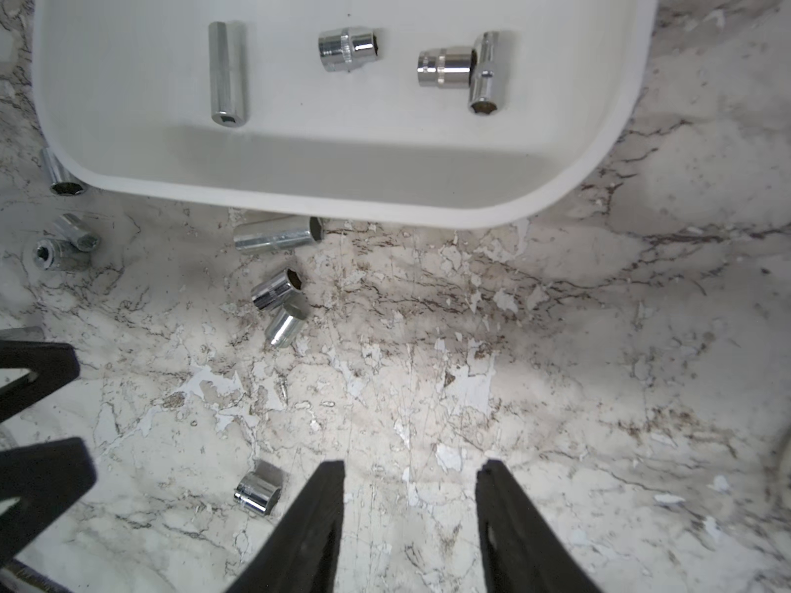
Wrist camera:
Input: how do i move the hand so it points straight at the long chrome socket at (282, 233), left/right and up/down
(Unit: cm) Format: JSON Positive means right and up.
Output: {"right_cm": -6.6, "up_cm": 3.5}
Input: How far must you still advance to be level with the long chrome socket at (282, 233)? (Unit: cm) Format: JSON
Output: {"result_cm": 11.2}
